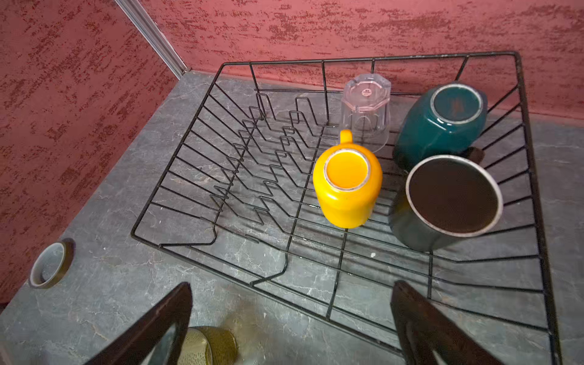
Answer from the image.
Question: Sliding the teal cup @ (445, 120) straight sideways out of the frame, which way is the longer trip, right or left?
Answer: Left

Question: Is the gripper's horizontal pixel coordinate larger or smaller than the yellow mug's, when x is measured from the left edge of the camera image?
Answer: Smaller

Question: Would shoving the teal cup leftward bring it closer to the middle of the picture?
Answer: Yes

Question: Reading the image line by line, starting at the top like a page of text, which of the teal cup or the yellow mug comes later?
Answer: The yellow mug

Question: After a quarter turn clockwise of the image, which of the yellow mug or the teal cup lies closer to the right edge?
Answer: The teal cup

